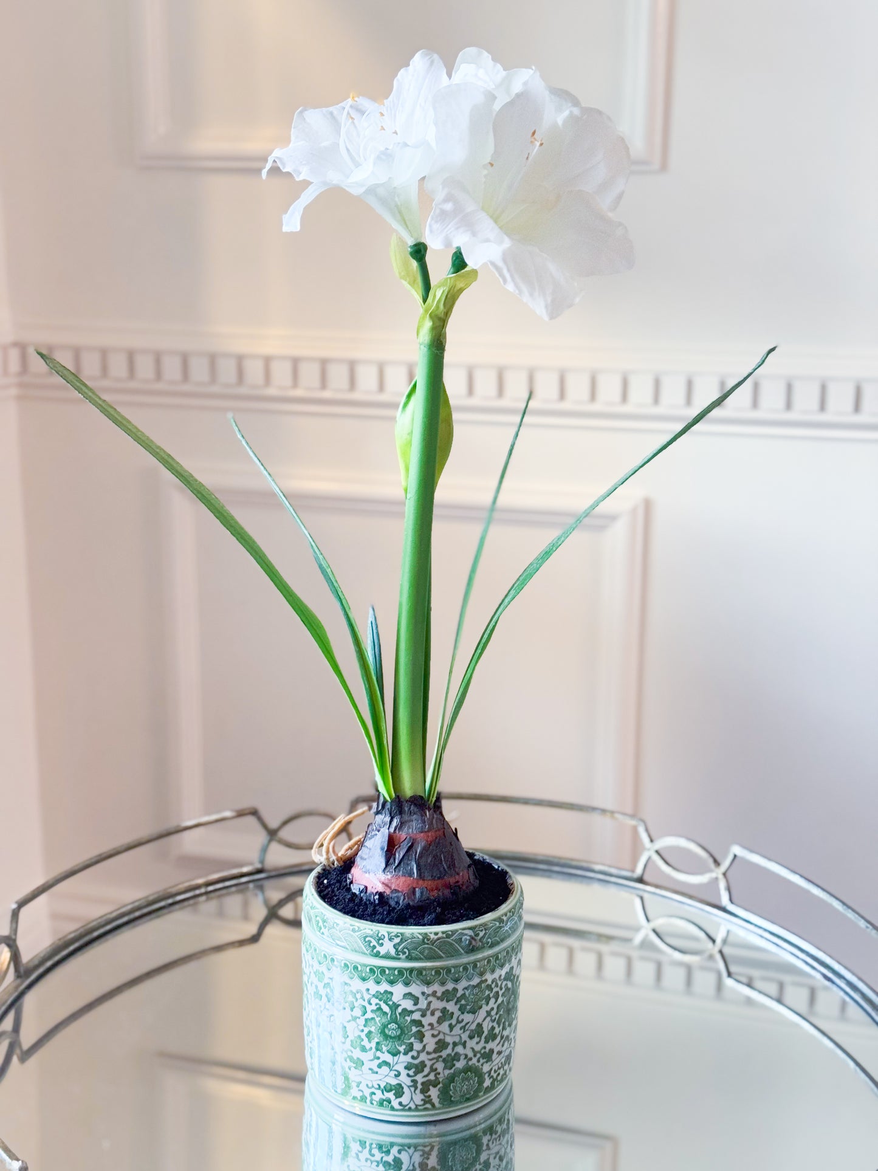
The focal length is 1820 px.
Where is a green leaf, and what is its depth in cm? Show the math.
Position in the image: (226, 522)
Endpoints: (47, 353), (377, 769)
Size in pixels = sqrt((377 - 47)^2 + (769 - 353)^2) = 531 px
Physical size: about 31.9 cm
Distance = focal length * physical size / size in pixels = 1820 * 31.9 / 531 = 109.3 cm
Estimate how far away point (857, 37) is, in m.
1.608
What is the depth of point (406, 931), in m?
1.069
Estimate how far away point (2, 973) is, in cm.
126.7
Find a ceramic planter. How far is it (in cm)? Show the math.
Position in the image: (410, 1010)
Endpoints: (304, 1005), (515, 1014)
Size in pixels = sqrt((515 - 304)^2 + (1014 - 1005)^2) = 211 px
Physical size: about 12.6 cm
Distance = focal length * physical size / size in pixels = 1820 * 12.6 / 211 = 108.7 cm
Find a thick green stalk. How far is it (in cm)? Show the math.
Position in the image: (415, 575)
Endpoints: (405, 793), (430, 339)
Size in pixels = sqrt((430 - 405)^2 + (793 - 339)^2) = 455 px
Physical size: about 27.5 cm
Distance = focal length * physical size / size in pixels = 1820 * 27.5 / 455 = 110.0 cm
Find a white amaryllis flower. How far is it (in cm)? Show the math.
Position in the image: (527, 184)
Endpoints: (468, 50), (583, 289)
Size in pixels = sqrt((583 - 468)^2 + (289 - 50)^2) = 265 px
Physical size: about 14.9 cm
Distance = focal length * physical size / size in pixels = 1820 * 14.9 / 265 = 102.3 cm
